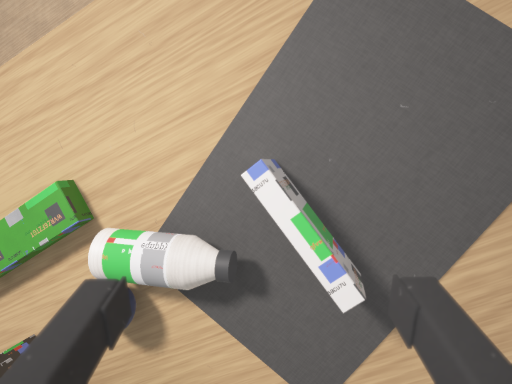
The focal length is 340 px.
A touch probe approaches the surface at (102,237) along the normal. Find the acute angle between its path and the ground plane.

~35°.

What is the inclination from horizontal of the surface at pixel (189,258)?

~37°.

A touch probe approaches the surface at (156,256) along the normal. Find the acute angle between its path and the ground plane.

~66°.

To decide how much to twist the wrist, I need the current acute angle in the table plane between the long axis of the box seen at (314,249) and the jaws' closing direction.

~53°.

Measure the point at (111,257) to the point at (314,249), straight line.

~0.191 metres.

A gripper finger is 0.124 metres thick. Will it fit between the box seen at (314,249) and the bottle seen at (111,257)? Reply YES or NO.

NO.

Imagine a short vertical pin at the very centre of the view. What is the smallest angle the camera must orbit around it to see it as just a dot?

~14°.

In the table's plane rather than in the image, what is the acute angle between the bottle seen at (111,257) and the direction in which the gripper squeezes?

~2°.

